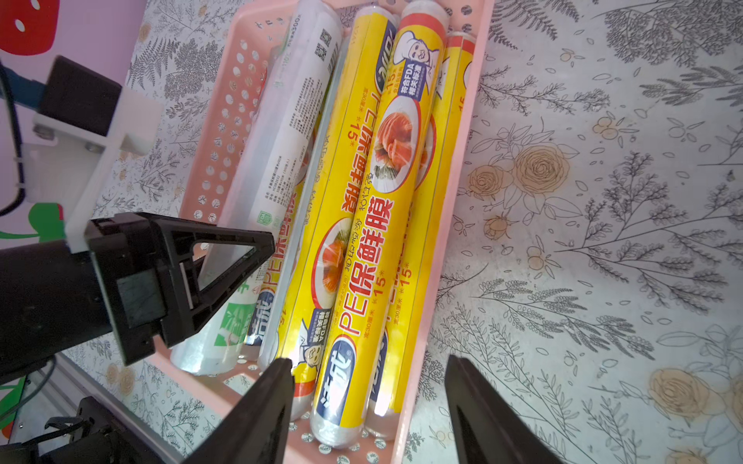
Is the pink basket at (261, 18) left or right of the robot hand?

left

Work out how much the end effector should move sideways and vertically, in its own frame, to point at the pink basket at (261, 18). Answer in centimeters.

left 11 / up 15

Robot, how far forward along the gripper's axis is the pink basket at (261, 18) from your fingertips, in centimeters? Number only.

26

